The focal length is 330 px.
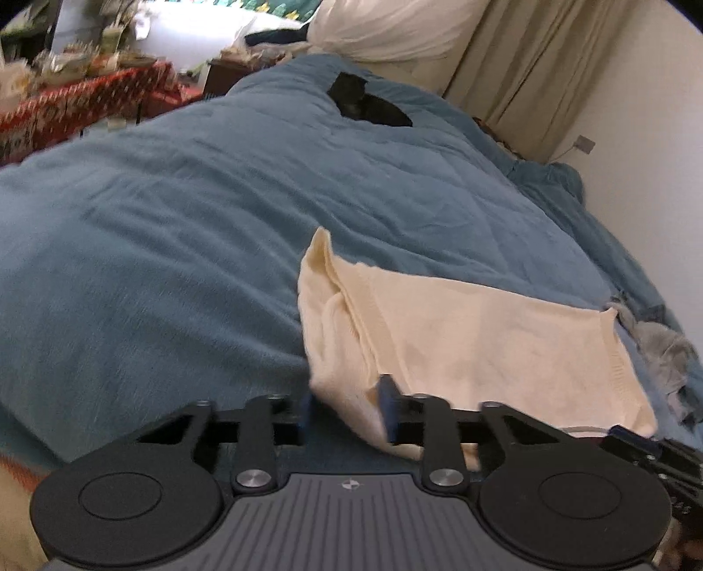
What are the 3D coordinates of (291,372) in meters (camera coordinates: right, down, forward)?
(-0.031, 0.033, 0.159)

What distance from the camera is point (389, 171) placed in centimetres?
54.7

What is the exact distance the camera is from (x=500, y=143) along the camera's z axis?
61.94 inches

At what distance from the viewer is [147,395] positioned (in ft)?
0.36

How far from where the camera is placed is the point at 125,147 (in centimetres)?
25.8

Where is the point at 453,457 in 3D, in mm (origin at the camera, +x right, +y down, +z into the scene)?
(25, 37, 71)

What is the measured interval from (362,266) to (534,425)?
0.719 feet

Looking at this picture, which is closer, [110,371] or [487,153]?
[110,371]

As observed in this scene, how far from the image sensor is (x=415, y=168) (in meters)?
0.62

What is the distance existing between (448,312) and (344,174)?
0.28 m

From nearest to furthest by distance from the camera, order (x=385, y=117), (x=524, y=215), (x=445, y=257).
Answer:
(x=445, y=257)
(x=524, y=215)
(x=385, y=117)

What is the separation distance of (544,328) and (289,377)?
0.29 meters

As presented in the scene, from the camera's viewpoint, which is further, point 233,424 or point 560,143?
point 560,143

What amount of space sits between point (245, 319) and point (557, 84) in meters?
2.15

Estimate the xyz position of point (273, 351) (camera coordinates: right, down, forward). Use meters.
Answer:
(-0.040, 0.023, 0.161)

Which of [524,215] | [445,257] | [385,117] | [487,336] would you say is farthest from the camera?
[385,117]

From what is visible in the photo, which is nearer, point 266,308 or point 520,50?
point 266,308

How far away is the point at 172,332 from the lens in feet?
0.43

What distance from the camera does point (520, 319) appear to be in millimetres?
309

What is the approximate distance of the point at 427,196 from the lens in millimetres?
505

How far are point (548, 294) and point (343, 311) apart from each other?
322mm

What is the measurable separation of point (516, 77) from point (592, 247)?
44.95 inches

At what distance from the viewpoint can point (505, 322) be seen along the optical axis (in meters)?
0.29
